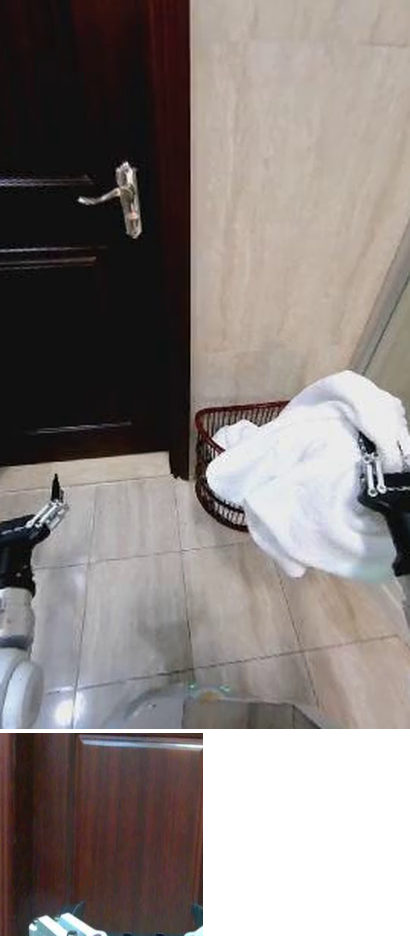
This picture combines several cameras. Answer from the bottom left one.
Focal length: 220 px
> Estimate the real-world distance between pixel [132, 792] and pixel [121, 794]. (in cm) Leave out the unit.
3.6
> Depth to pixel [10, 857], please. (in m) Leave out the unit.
0.664
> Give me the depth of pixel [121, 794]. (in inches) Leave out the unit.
26.5
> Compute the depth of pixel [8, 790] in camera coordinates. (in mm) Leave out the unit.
647
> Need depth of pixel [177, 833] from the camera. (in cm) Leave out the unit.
63.5
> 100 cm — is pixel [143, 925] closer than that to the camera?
Yes
